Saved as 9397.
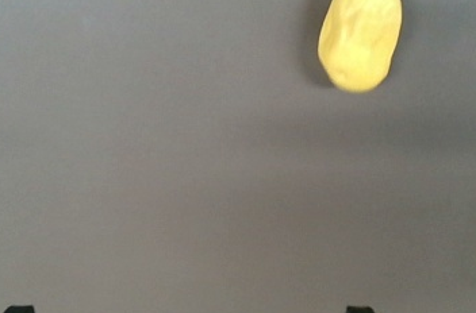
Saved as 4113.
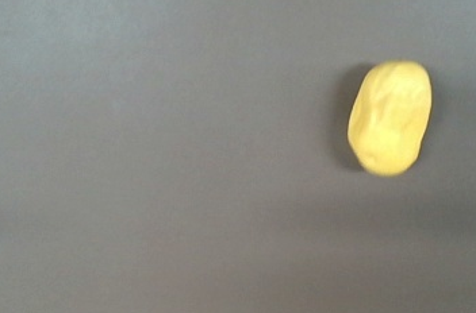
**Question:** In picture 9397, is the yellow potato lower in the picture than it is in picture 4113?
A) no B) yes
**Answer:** A)

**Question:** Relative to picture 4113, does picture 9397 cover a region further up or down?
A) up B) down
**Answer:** B)

